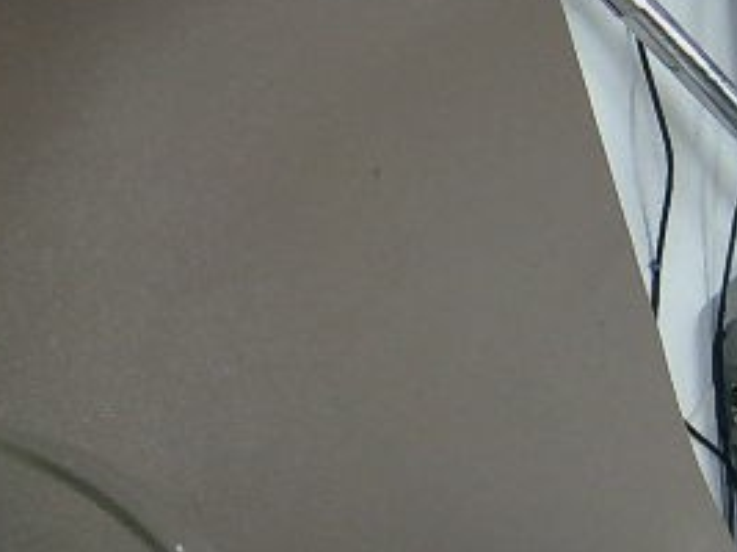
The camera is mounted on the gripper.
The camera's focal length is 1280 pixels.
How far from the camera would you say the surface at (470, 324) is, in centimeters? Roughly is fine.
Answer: It's roughly 38 cm from the lens.
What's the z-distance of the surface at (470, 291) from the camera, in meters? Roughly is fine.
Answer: 0.38 m, roughly.
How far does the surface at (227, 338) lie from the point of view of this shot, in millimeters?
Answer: Close to 299 mm.
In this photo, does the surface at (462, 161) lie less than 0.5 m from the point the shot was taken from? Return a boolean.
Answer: True
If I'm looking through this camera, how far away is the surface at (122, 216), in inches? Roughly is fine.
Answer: Roughly 11 in from the viewpoint.
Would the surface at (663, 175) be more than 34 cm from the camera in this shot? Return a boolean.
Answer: True
